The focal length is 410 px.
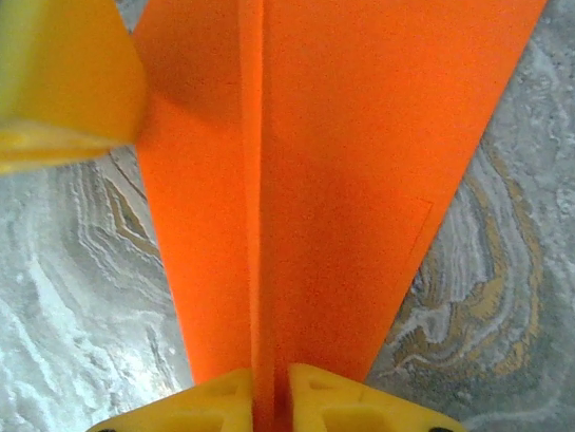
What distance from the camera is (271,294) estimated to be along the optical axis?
9.9 centimetres

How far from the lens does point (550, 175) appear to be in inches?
3.55

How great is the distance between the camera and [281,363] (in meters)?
0.097

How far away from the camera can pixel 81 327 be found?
0.110 meters

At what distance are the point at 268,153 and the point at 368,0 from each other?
44mm

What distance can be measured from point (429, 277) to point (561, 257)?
0.027 meters

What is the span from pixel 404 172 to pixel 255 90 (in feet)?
0.141

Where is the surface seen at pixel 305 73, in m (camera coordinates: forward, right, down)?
(0.105, 0.004, -0.036)

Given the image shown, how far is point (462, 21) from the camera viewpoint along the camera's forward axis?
97 mm

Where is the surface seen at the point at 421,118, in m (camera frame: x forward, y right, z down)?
(0.098, 0.031, -0.023)

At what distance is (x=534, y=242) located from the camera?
8.9 cm

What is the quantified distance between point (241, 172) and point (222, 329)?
40mm

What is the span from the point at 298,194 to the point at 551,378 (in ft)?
0.218

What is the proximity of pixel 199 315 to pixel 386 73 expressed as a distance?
7.5 centimetres

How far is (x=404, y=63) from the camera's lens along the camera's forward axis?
0.329 ft

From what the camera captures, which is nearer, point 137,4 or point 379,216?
point 379,216

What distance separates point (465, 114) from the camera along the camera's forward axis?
0.315 feet

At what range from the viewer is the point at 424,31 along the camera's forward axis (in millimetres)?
100

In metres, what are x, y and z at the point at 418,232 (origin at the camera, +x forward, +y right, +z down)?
(0.096, 0.030, 0.004)

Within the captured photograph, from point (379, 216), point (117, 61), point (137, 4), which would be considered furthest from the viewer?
point (137, 4)

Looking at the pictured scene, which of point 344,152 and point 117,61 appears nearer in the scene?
point 117,61

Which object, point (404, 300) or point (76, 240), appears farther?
point (76, 240)

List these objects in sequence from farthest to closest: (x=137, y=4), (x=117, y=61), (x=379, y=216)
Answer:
1. (x=137, y=4)
2. (x=379, y=216)
3. (x=117, y=61)
